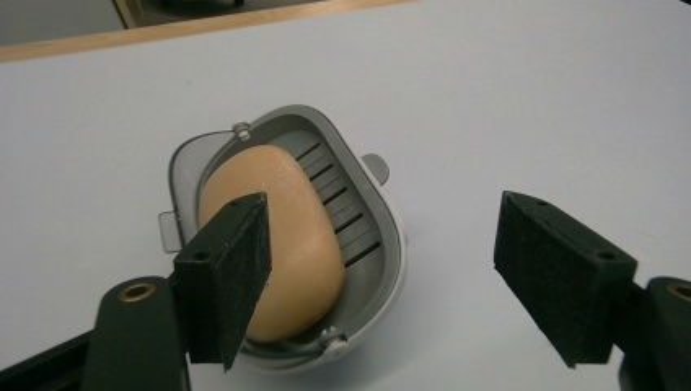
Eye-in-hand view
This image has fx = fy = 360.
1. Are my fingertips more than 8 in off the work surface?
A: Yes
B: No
B: No
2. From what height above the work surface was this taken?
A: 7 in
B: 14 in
A: 7 in
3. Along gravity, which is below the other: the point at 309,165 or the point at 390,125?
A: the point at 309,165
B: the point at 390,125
B: the point at 390,125
